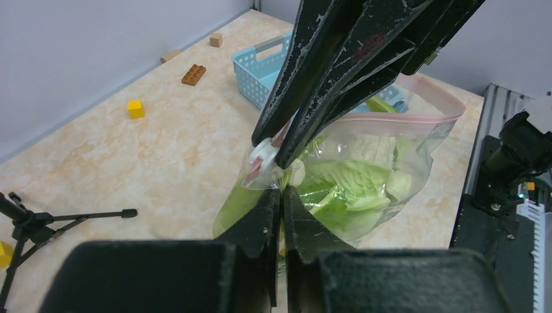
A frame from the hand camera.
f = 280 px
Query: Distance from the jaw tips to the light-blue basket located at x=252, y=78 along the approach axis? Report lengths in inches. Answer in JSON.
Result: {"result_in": 15.4}
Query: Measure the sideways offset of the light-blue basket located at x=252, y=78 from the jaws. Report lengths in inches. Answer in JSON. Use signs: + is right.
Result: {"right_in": -2.2}
